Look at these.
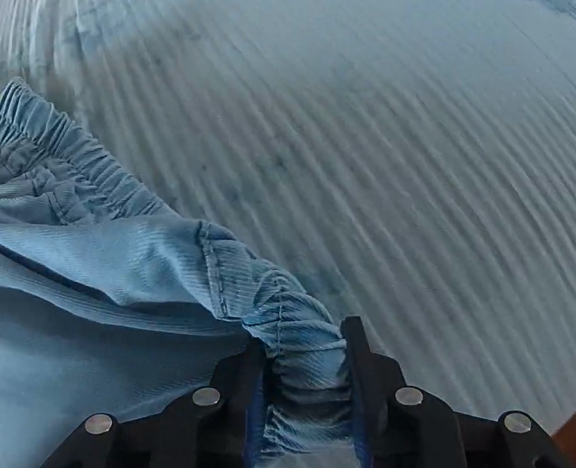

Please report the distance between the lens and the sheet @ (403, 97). 16.5 cm
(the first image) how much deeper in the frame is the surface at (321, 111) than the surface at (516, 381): 4.4 cm
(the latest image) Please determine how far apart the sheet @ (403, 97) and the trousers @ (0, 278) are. 21.8 cm
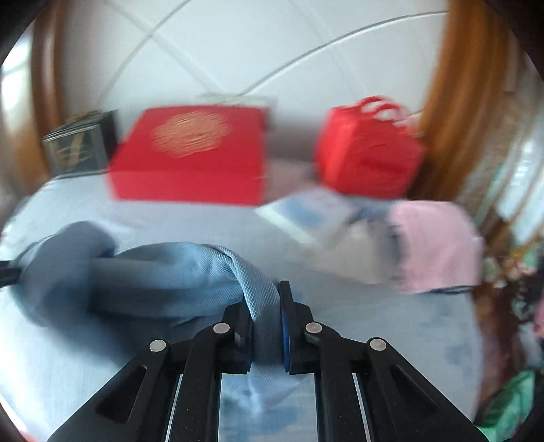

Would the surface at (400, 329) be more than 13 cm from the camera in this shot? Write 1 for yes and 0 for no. 1
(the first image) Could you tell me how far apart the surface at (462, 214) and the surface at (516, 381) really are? 7.9 cm
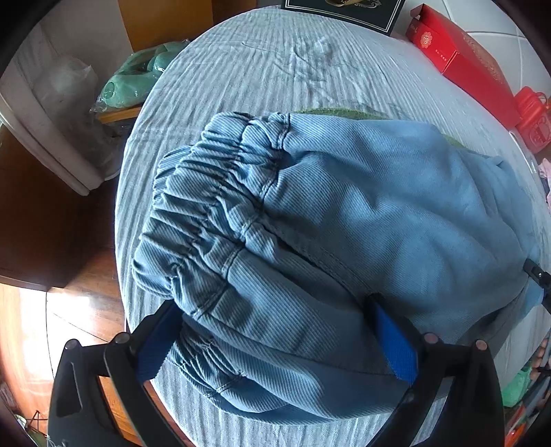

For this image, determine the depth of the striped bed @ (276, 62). 18.9 cm
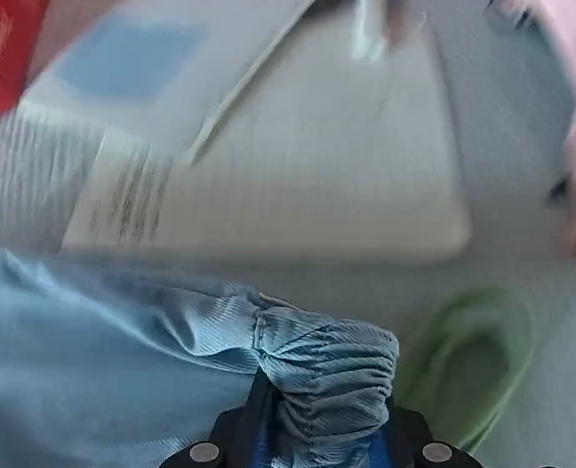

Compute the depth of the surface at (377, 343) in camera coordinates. 10.1 cm
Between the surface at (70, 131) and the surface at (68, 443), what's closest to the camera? the surface at (68, 443)
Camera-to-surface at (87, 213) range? 18.4 cm
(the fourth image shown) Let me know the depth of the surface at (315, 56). 20.9 cm
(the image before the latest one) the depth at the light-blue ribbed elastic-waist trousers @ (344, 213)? 10.7 cm
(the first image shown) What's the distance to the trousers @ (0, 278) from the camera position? 13.1 cm
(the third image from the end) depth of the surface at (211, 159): 37.9 cm
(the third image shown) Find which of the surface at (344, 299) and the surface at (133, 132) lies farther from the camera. the surface at (133, 132)
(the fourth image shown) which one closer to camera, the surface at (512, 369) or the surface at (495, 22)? the surface at (512, 369)
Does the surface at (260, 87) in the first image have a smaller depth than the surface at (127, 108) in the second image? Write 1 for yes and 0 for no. 1
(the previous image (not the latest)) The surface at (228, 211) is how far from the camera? 9.3 cm
